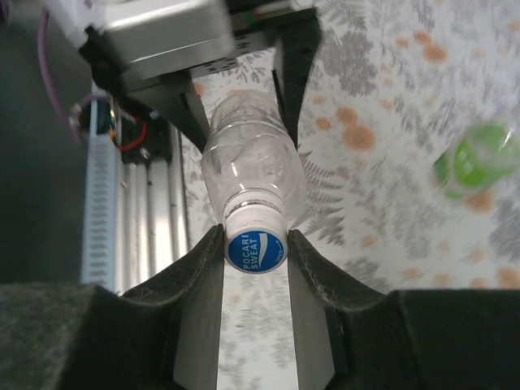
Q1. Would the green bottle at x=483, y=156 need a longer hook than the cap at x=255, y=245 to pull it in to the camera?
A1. yes

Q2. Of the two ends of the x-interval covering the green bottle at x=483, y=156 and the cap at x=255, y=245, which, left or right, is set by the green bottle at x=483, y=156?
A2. right

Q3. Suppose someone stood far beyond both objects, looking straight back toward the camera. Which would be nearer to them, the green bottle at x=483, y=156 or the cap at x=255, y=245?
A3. the green bottle

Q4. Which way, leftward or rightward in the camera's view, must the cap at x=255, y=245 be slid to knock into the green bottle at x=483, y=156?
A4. rightward

